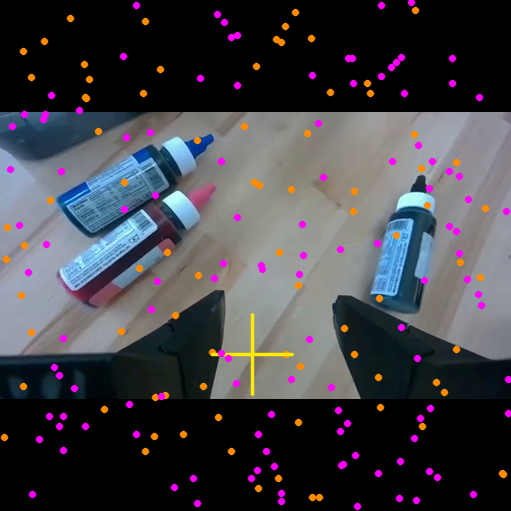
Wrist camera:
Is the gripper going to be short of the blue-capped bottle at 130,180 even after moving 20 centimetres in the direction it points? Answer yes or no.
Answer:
No
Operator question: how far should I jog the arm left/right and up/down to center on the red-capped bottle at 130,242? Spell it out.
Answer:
Left: nine centimetres, up: one centimetre
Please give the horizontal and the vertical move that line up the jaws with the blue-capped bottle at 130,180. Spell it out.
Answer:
Left: ten centimetres, up: five centimetres
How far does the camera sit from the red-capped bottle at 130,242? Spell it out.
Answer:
Seventeen centimetres
